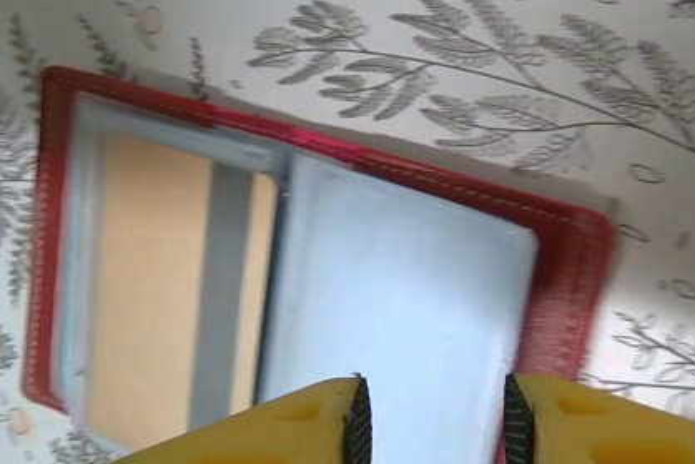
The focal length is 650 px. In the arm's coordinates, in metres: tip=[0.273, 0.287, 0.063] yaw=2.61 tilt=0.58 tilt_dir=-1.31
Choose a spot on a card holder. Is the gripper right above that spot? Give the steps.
Card holder: at (501, 306)
Going straight down, the gripper lands at: (523, 323)
Offset right in the picture ≈ -0.004 m
Offset up in the picture ≈ 0.003 m
Picture right, in the arm's axes = (cos(yaw), sin(yaw)) = (cos(2.61), sin(2.61)) = (-0.862, 0.507)
Picture up, in the arm's axes = (-sin(yaw), cos(yaw)) = (-0.507, -0.862)
Move = offset right × picture right + offset up × picture up = -0.004 × (-0.862, 0.507) + 0.003 × (-0.507, -0.862) = (0.002, -0.005) m
Goal = tip + move = (0.273, 0.287) + (0.002, -0.005) = (0.275, 0.282) m
Length of the move = √(0.002² + (-0.005)²) = 0.005 m
Lined up (within 0.02 m)? 0.005 < 0.02, so yes
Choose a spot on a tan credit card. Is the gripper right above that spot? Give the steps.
Tan credit card: at (187, 220)
Going straight down, the gripper lands at: (523, 323)
Offset right in the picture ≈ -0.083 m
Offset up in the picture ≈ 0.017 m
Picture right, in the arm's axes = (cos(yaw), sin(yaw)) = (cos(2.61), sin(2.61)) = (-0.862, 0.507)
Picture up, in the arm's axes = (-sin(yaw), cos(yaw)) = (-0.507, -0.862)
Move = offset right × picture right + offset up × picture up = -0.083 × (-0.862, 0.507) + 0.017 × (-0.507, -0.862) = (0.063, -0.057) m
Goal = tip + move = (0.273, 0.287) + (0.063, -0.057) = (0.336, 0.230) m
Length of the move = √(0.063² + (-0.057)²) = 0.085 m
Lined up (within 0.02 m)? 0.085 ≥ 0.02, so no
